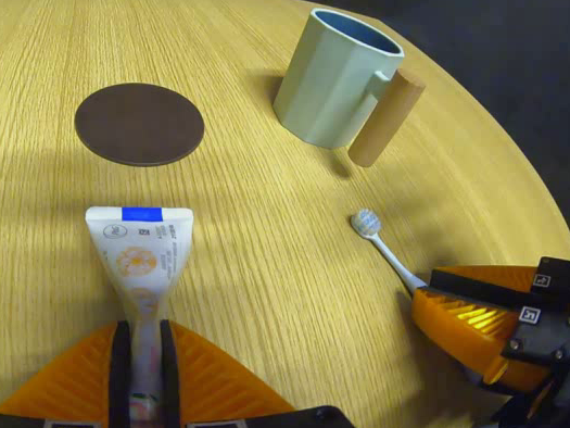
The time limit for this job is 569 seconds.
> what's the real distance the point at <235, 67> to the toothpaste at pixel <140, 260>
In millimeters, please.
254 millimeters.
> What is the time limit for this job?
The time limit for this job is 569 seconds.
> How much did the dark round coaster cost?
I can't tell the coaster's price from a photo.
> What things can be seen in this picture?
A mug, a dark round disc, a tube, a toothbrush, orange and black grippers, and a table
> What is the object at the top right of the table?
A pale green mug
